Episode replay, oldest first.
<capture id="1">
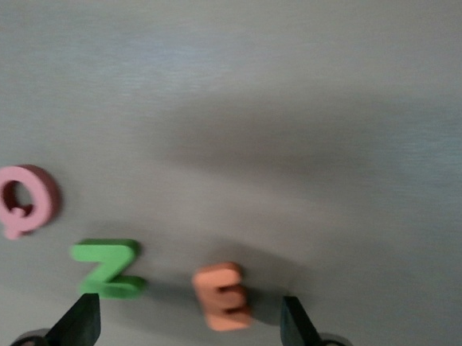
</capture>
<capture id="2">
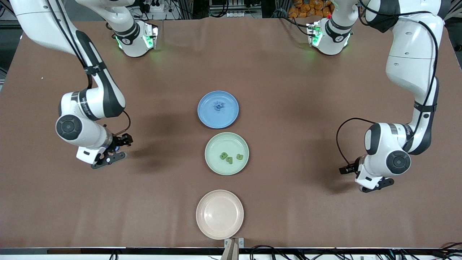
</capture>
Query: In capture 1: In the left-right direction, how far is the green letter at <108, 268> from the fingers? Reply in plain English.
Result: 3.8cm left, roughly.
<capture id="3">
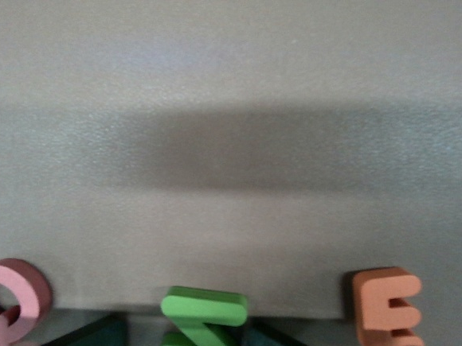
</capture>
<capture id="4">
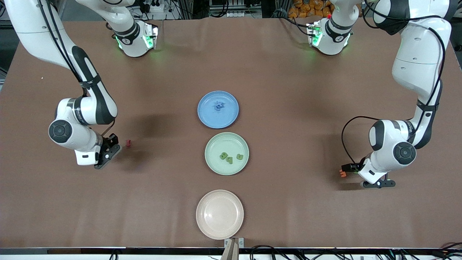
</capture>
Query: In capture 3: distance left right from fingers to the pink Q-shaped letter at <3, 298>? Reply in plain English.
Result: Estimate: 7.5cm left.
